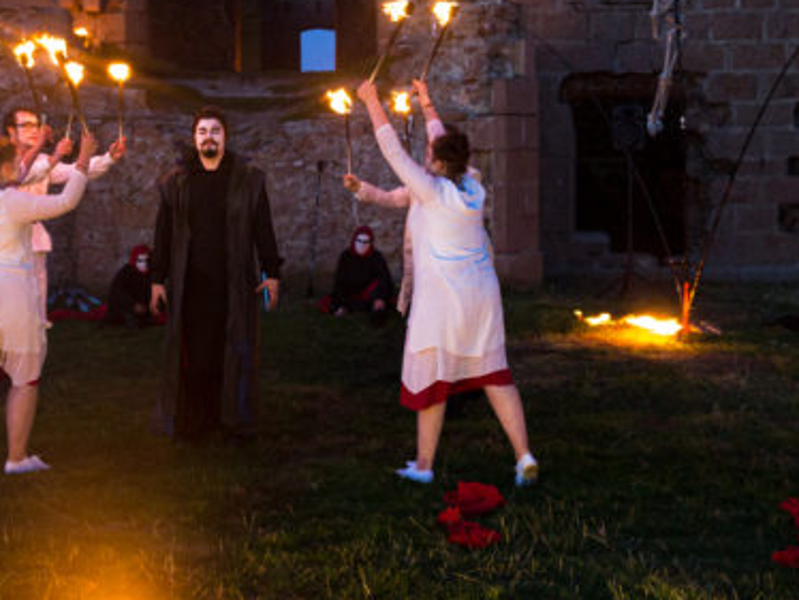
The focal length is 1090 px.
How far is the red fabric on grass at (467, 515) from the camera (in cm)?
433.2
